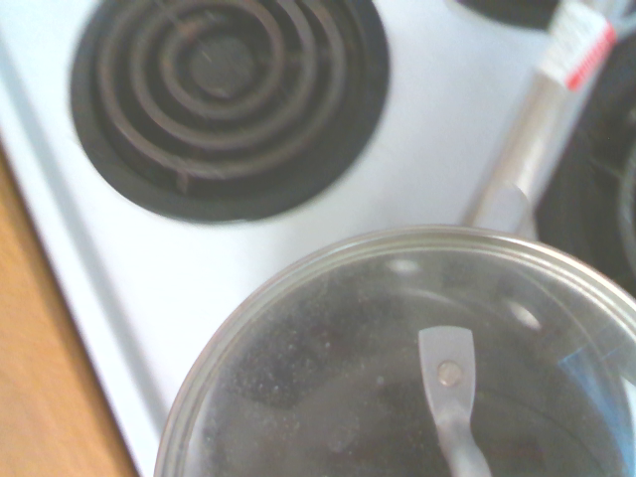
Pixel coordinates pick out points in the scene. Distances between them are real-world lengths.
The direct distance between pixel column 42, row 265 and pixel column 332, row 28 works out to 0.206 m.
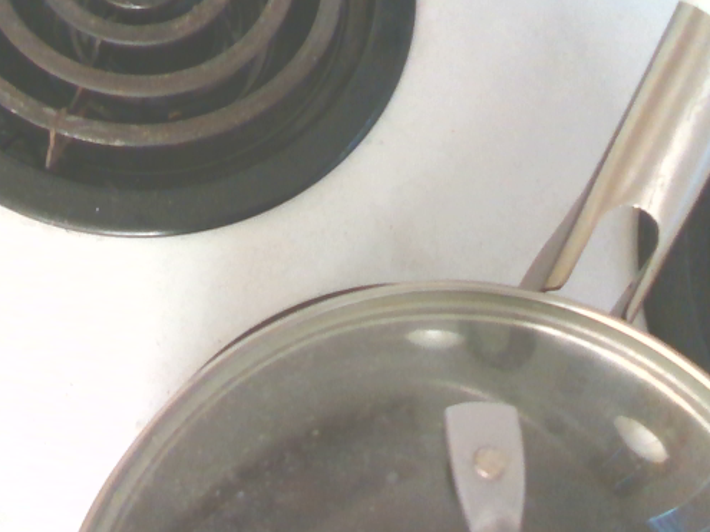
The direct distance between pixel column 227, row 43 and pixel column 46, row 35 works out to 0.058 m.
